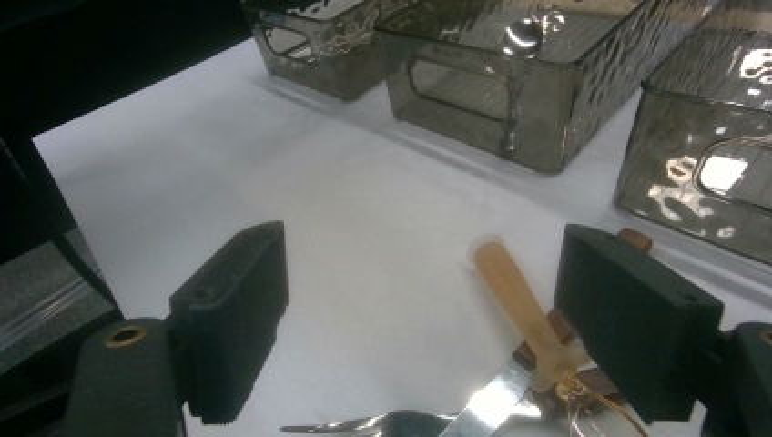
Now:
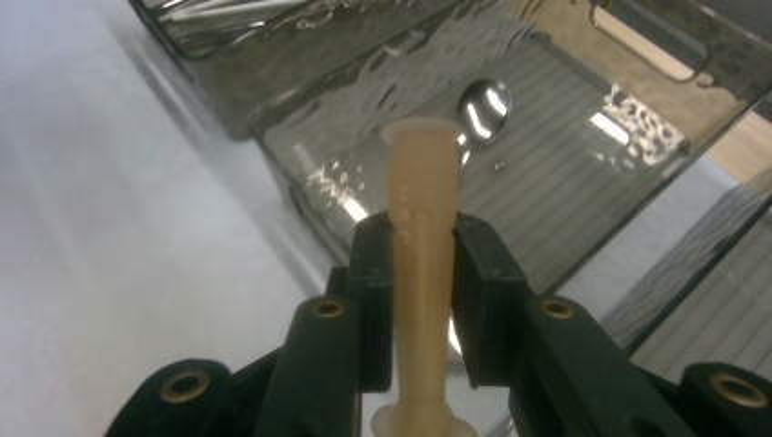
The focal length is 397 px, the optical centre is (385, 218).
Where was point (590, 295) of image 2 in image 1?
hidden
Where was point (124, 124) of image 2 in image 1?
[266, 114]
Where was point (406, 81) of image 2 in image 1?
[464, 28]
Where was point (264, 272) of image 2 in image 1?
[394, 154]
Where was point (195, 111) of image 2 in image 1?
[314, 97]
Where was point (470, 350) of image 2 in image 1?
on the gripper
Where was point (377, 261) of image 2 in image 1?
on the gripper
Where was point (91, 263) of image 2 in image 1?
[263, 178]
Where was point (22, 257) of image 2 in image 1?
[214, 187]
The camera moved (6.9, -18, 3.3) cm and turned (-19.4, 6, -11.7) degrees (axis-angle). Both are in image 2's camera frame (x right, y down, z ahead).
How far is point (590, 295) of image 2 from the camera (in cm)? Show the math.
Match in image 1: hidden, so can't triangulate
Depth ≈ 23.7 cm
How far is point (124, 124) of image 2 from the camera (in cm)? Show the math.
Match in image 1: (266, 114)
Lens distortion: small
Without the rotation = (266, 114) rotated by (19.4, -6, 11.7) degrees = (237, -92)
Disparity in y = -92 − 124 = -216 px
Pixels from centre = -92 − 218 = -310 px
Depth = (focal length × move down − pixels from centre × move ahead) / disparity = (397 × (-18) − (-310) × 3.3) / (-216) = (-7146 − (-1023)) / (-216) = -6123 / (-216) = 28.3 cm
